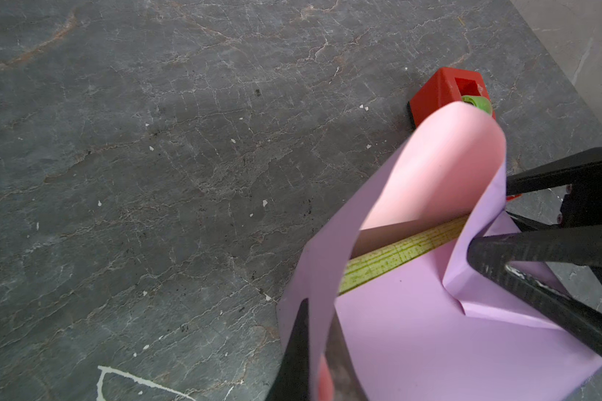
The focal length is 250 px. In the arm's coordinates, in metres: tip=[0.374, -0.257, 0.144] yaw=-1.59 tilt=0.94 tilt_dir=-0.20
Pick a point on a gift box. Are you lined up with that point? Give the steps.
Gift box: pixel (404, 256)
Where the gripper would land if it went straight down: (280, 310)
Gap right in the picture ≈ 0.047 m
Gap up in the picture ≈ 0.023 m
Picture right, in the arm's axes = (cos(yaw), sin(yaw)) = (cos(-1.59), sin(-1.59)) = (-0.019, -1.000)
Picture up, in the arm's axes = (-sin(yaw), cos(yaw)) = (1.000, -0.019)
Move = gap right × picture right + gap up × picture up = 0.047 × (-0.019, -1.000) + 0.023 × (1.000, -0.019) = (0.022, -0.047) m
Goal = tip + move = (0.374, -0.257) + (0.022, -0.047) = (0.396, -0.304) m
Distance to move = √(0.022² + (-0.047)²) = 0.052 m
Lined up (within 0.02 m)? 0.052 ≥ 0.02, so no
